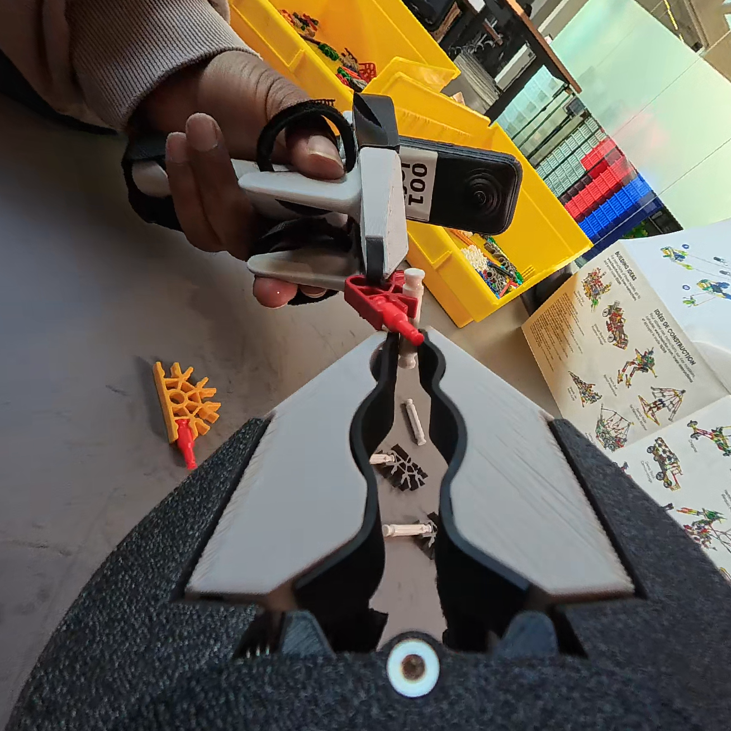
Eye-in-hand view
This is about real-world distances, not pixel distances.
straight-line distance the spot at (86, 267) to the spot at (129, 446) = 9 cm
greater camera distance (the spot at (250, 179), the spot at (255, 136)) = the spot at (255, 136)
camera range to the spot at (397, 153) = 17 cm
